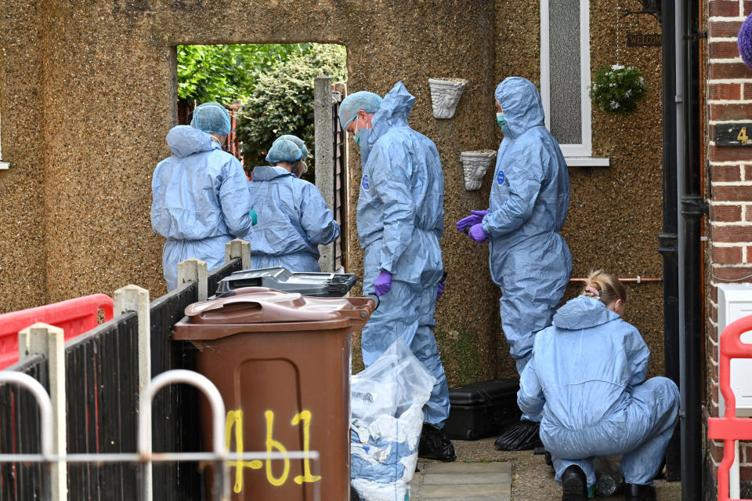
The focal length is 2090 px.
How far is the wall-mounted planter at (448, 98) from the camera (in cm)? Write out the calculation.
Edge pixels: (448, 79), (448, 119)
True size ≈ 26.4 cm
Apparent size = 119 − 79 = 40 px
Distance from the camera = focal length × true size / apparent size = 2090 × 26.4 / 40 = 1379.4 cm
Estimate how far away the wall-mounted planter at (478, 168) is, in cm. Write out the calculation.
Edge pixels: (477, 150), (477, 190)
True size ≈ 26.6 cm
Apparent size = 190 − 150 = 40 px
Distance from the camera = focal length × true size / apparent size = 2090 × 26.6 / 40 = 1389.8 cm
